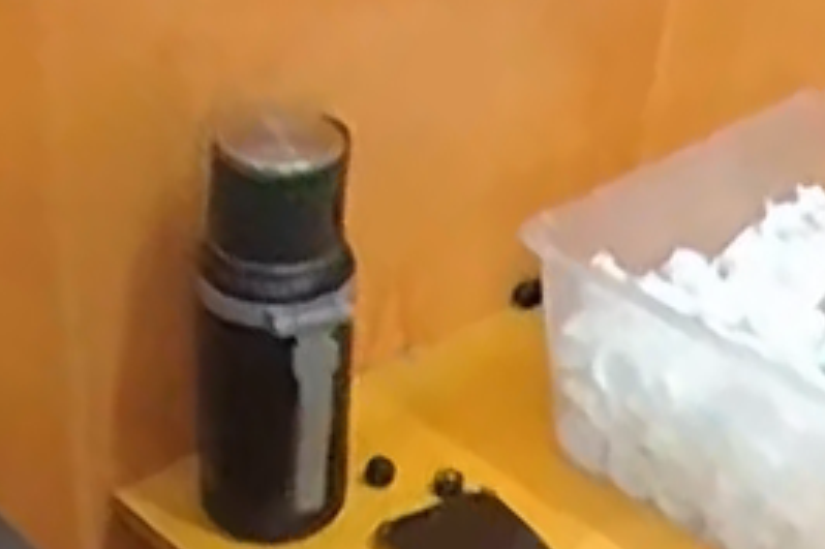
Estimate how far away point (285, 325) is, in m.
0.85
